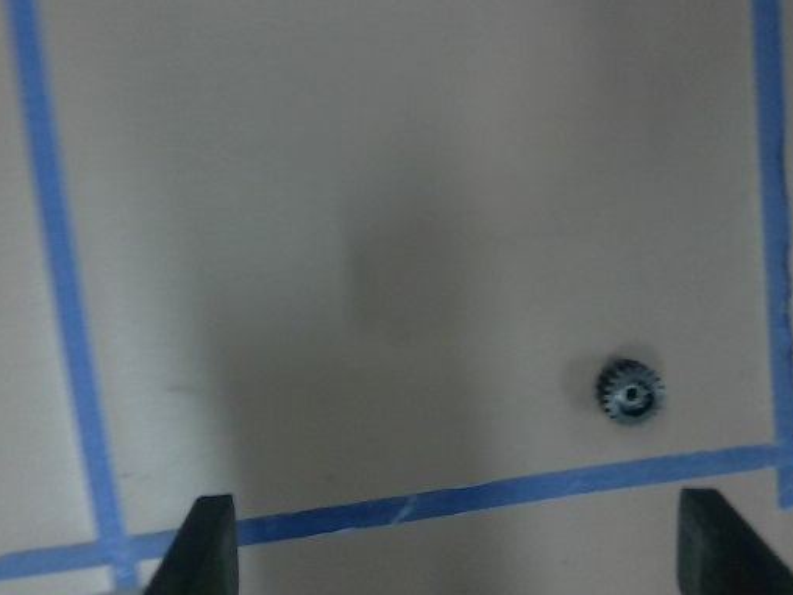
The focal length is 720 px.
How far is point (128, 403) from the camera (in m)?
0.254
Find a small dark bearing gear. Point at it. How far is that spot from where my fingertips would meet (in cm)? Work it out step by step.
Where the fingertips would meet: at (452, 507), depth ≈ 16.0 cm
Small dark bearing gear: at (629, 386), depth ≈ 25.4 cm
Ahead = object depth - fingertip depth = 25.4 - 16.0 = 9.4 cm
Right of the fingertips ≈ 7.0 cm
Down from the fingertips ≈ -0.9 cm
Total distance = sqrt(ahead^2 + right^2 + down^2) = sqrt(9.4^2 + 7.0^2 + (-0.9)^2) = 11.8 cm
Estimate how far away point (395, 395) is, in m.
0.255
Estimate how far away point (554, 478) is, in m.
0.259
